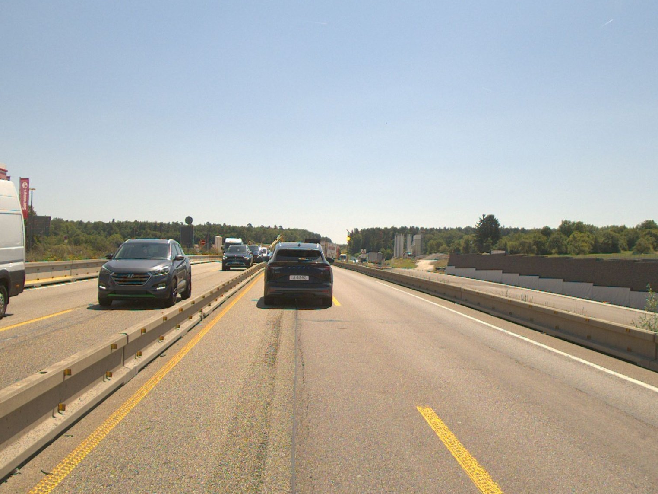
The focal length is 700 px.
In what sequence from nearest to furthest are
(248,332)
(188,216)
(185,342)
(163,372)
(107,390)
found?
(107,390)
(163,372)
(185,342)
(248,332)
(188,216)

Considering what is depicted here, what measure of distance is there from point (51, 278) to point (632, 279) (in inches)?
2692

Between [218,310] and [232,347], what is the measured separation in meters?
6.37

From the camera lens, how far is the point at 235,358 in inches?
373

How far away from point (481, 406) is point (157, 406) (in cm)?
316

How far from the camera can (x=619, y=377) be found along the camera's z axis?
9.04 meters

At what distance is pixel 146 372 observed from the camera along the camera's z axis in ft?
27.3

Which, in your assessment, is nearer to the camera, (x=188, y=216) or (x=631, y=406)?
(x=631, y=406)

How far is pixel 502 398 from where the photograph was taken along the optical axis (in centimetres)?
728

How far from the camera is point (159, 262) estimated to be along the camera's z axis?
17828 mm

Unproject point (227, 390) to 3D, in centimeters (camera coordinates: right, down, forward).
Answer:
(-108, 145, 739)

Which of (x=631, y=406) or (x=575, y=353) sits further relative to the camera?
(x=575, y=353)

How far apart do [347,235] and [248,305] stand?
52198 mm

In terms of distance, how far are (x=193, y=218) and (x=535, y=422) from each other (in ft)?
208

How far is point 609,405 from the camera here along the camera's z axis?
7.18 metres

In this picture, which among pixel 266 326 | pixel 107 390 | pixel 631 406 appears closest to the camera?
pixel 107 390

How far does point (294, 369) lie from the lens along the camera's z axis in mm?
8740

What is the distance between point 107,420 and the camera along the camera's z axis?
602cm

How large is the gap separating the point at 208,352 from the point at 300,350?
1352mm

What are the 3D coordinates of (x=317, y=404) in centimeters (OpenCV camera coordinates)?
(-11, 147, 683)

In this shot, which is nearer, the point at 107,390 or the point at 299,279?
the point at 107,390

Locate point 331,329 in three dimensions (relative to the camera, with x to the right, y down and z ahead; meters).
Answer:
(0.05, 1.48, 13.06)

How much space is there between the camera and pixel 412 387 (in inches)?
303
